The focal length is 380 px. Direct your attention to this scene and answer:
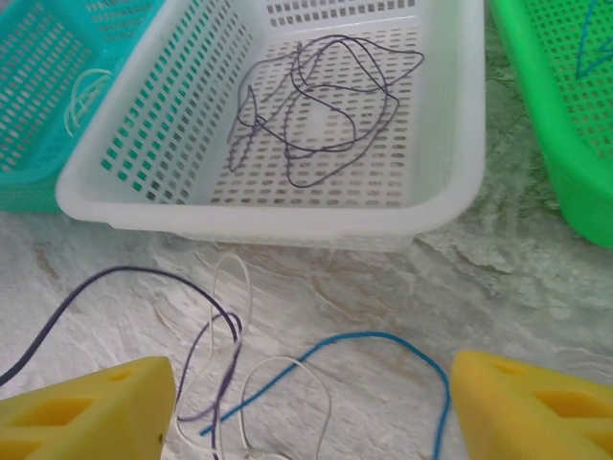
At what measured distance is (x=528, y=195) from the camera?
0.27 metres

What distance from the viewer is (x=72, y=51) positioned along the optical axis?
20.21 inches

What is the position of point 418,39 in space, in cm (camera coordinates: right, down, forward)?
(11.1, -19.2, 37.3)

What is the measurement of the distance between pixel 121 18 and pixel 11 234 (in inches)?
12.60

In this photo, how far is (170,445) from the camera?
0.25 m

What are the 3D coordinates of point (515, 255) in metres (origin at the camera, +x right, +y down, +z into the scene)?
(0.140, 0.017, 0.250)

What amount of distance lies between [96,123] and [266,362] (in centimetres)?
21.4

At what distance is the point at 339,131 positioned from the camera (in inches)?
13.33

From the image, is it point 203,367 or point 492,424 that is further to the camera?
point 203,367

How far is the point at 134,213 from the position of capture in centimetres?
21.5

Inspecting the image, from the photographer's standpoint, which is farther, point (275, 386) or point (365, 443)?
point (275, 386)

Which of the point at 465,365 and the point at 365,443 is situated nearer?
the point at 465,365

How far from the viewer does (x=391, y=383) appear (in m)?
0.23

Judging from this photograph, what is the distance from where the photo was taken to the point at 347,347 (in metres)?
0.25

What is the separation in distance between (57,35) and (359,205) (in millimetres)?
491

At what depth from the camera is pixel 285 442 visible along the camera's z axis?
0.23m

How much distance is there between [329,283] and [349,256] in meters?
0.03
